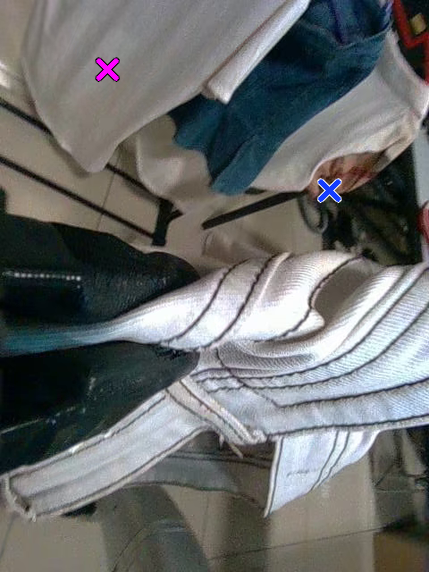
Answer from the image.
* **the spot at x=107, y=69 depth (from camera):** 666 millimetres
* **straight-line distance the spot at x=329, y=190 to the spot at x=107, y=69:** 478 millimetres
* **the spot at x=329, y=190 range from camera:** 726 millimetres
